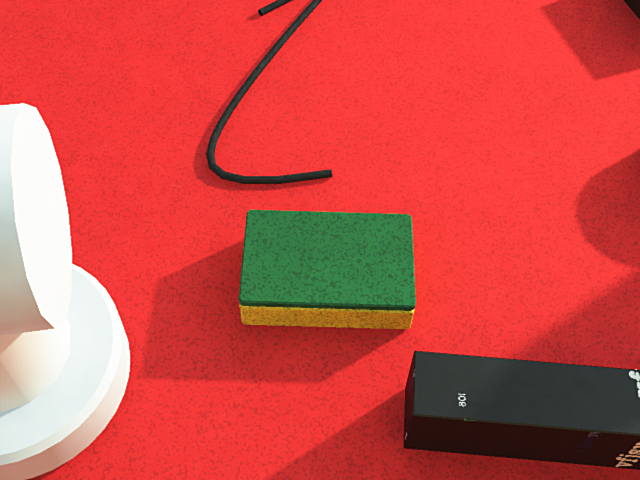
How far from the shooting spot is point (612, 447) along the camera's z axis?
43.6 cm

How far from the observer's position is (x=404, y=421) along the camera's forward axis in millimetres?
471

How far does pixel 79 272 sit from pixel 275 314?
0.120m

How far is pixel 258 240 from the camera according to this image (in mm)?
508

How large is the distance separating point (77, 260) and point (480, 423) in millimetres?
279

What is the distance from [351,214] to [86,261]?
0.579 ft

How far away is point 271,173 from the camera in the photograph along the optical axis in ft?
1.895

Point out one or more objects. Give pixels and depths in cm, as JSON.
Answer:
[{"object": "sponge", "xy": [327, 269], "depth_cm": 49.7}]

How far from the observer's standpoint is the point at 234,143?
593 millimetres

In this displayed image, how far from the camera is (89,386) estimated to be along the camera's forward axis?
447 millimetres

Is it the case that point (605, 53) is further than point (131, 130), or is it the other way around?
point (605, 53)

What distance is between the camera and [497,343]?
1.654 feet

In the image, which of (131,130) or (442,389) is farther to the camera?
(131,130)

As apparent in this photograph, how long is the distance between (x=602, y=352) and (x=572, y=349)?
0.060 feet

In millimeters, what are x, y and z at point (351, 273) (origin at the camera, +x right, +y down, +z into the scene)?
(19, 20, 496)

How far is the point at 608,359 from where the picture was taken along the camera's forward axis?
49.9 cm

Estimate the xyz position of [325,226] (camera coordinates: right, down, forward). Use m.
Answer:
(0.003, -0.009, 0.515)
